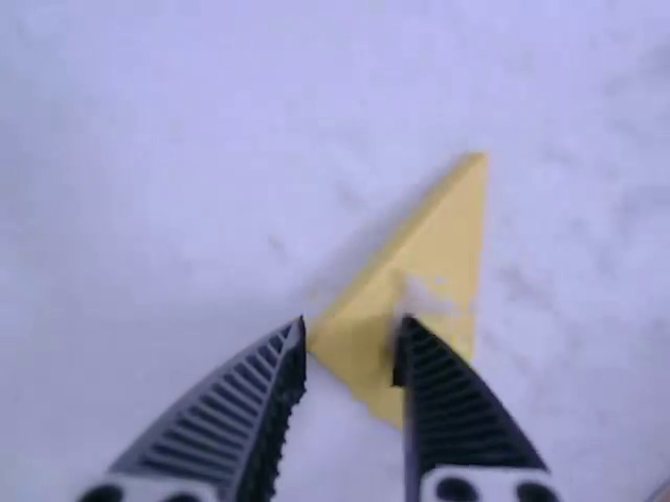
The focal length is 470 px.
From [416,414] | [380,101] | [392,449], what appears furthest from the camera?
[392,449]

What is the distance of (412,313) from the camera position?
4.78 inches

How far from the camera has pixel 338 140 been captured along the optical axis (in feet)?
0.397

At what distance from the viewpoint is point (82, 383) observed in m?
0.145

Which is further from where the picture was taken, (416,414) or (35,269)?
(35,269)

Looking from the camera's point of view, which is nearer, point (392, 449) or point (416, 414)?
point (416, 414)

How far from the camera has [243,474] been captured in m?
0.080

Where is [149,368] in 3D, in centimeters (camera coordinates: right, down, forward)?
(-5.5, 3.5, 14.1)

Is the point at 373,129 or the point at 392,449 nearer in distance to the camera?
the point at 373,129

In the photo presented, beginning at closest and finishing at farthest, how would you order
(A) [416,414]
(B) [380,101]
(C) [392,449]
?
(A) [416,414]
(B) [380,101]
(C) [392,449]

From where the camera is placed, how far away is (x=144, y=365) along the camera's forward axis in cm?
14.1

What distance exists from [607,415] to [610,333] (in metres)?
0.025

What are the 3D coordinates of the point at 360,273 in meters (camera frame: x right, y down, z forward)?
(0.007, 0.006, 0.129)

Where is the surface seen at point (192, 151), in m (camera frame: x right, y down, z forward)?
(-0.038, -0.026, 0.125)

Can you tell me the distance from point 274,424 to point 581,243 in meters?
0.089

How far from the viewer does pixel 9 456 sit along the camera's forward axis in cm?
15.4

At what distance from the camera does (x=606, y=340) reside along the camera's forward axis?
12.9cm

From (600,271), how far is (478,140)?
0.047m

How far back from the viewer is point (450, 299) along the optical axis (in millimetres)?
122

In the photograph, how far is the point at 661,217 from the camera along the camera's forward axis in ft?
0.393

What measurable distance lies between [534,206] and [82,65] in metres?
0.122

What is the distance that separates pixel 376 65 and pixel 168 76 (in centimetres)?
5.3

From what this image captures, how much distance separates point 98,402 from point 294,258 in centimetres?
7.7
